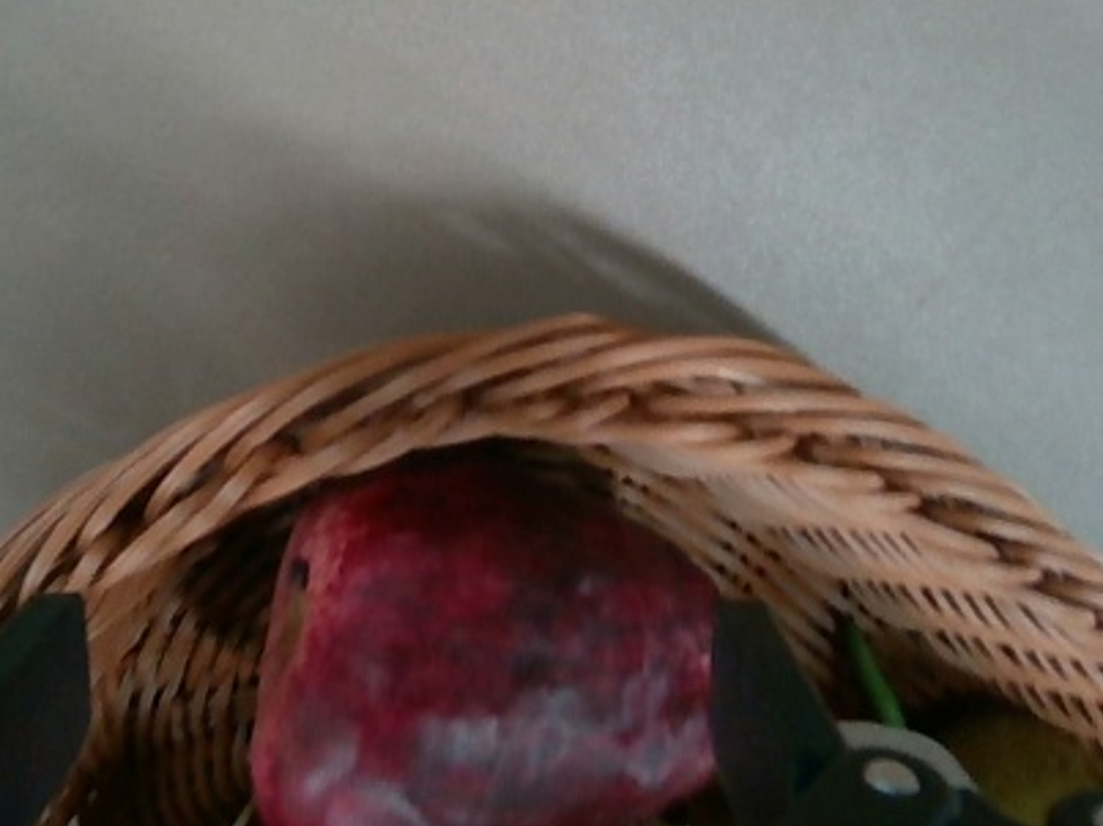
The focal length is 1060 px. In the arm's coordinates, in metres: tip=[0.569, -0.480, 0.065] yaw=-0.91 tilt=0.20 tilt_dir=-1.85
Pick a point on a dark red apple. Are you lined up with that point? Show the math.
Dark red apple: pixel (485, 671)
Going straight down, the gripper lands at: (397, 643)
Offset right in the picture ≈ 0.014 m
Offset up in the picture ≈ -0.005 m
Picture right, in the arm's axes = (cos(yaw), sin(yaw)) = (cos(-0.91), sin(-0.91)) = (0.614, -0.790)
Picture up, in the arm's axes = (-sin(yaw), cos(yaw)) = (0.790, 0.614)
Move = offset right × picture right + offset up × picture up = 0.014 × (0.614, -0.790) + (-0.005) × (0.790, 0.614) = (0.005, -0.014) m
Goal = tip + move = (0.569, -0.480) + (0.005, -0.014) = (0.574, -0.494) m
Distance to move = √(0.005² + (-0.014)²) = 0.015 m
Lined up (within 0.02 m)? 0.015 < 0.02, so yes
